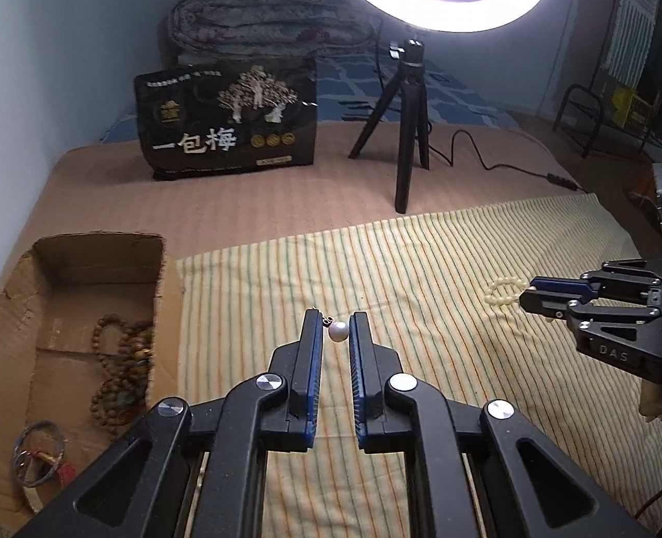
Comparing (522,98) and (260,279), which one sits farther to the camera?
(522,98)

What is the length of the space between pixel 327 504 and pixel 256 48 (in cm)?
111.2

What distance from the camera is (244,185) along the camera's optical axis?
381 millimetres

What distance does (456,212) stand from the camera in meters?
0.367

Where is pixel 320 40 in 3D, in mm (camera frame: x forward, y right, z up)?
(853, -36, 749)

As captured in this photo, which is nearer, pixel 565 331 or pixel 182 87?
pixel 565 331

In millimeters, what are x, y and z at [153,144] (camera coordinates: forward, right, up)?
(335, -226, 153)

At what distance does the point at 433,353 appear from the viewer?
0.248 metres

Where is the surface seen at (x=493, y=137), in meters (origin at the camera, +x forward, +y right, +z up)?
(0.539, 0.327, 0.258)

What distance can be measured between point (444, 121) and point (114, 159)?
63.2 cm

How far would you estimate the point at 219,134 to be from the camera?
35.5 centimetres

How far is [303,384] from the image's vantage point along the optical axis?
8.4cm

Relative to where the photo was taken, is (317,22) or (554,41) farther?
(554,41)

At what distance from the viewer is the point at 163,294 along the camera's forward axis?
0.650 feet

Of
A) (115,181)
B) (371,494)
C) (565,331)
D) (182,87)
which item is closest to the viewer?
(371,494)

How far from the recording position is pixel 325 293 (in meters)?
0.282

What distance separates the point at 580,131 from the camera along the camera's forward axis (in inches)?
62.12

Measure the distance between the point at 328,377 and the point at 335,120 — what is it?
45.8 cm

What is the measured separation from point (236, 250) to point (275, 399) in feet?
0.806

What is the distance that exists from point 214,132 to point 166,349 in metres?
0.277

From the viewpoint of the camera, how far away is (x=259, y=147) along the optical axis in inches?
14.81

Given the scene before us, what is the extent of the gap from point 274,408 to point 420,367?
0.189 m

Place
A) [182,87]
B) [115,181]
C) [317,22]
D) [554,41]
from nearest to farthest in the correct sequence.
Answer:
[182,87], [115,181], [317,22], [554,41]
